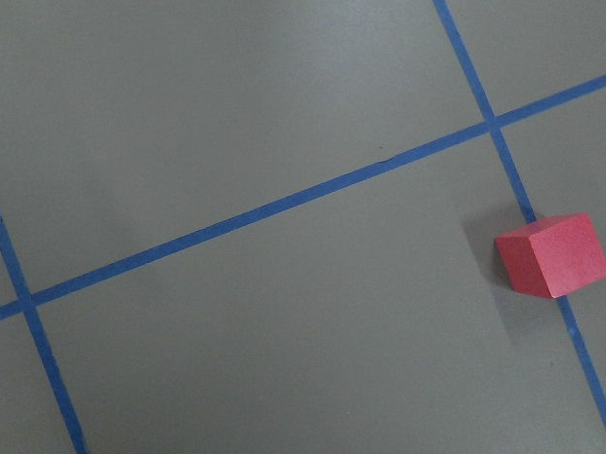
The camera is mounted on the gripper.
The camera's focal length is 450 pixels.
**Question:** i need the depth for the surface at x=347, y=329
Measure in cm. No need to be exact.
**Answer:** 37 cm

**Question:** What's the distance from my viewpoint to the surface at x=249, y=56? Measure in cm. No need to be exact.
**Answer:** 37 cm

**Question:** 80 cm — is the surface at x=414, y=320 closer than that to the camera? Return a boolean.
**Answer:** true

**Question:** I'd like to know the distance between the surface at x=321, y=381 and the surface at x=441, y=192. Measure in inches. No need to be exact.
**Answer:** 7 in

